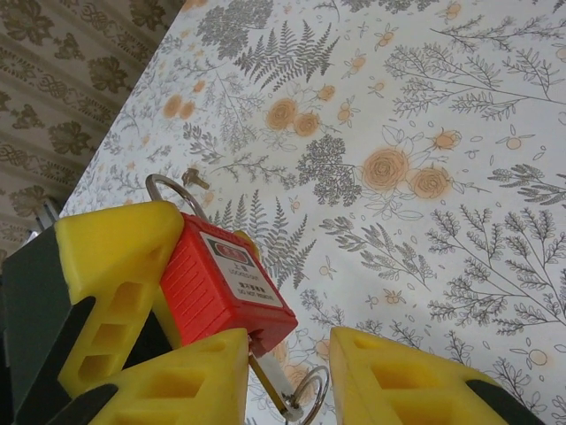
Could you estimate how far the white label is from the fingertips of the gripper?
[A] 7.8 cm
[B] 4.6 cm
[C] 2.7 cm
C
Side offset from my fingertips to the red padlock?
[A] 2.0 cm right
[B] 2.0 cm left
B
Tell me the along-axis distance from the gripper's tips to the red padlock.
1.1 cm.
